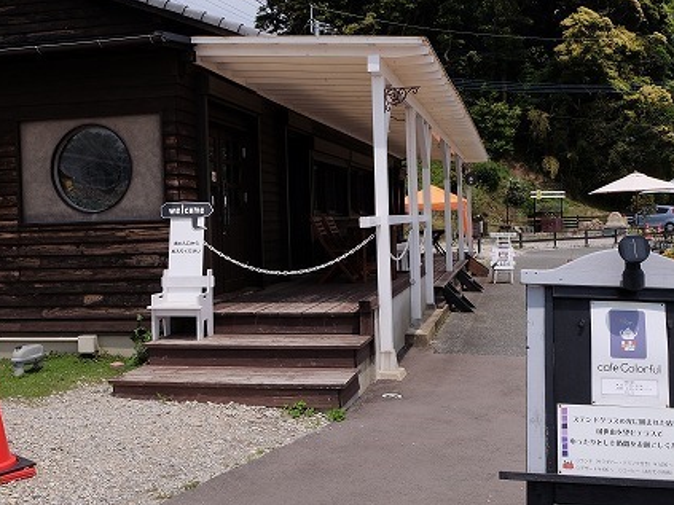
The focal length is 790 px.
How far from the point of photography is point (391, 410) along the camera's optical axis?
6441 mm

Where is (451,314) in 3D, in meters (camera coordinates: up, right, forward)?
(-0.96, 1.78, 12.25)

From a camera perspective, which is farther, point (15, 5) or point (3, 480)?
point (15, 5)

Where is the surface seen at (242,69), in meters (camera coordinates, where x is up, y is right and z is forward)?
(1.97, -1.01, 8.43)

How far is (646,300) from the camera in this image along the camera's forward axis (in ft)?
9.96

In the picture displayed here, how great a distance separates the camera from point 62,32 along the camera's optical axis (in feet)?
27.8

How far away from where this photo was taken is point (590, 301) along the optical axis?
3.10 metres

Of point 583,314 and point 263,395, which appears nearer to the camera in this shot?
point 583,314

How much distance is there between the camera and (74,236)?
8.44m

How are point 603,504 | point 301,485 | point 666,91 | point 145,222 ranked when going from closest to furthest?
point 603,504, point 301,485, point 145,222, point 666,91

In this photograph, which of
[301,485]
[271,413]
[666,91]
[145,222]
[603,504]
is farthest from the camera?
[666,91]

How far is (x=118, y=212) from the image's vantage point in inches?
328

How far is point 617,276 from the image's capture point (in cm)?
306

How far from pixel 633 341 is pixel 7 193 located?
293 inches

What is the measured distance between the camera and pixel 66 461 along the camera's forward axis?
17.1ft

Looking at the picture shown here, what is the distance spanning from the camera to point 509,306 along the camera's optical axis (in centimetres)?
1313

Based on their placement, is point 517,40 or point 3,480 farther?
point 517,40

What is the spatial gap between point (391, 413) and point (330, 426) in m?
0.60

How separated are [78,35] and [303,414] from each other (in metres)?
4.88

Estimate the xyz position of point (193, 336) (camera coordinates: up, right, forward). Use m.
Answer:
(-0.81, -1.38, 7.66)

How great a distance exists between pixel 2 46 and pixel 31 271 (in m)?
2.45

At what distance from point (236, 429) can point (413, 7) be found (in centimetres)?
4553

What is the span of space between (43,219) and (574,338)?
691cm
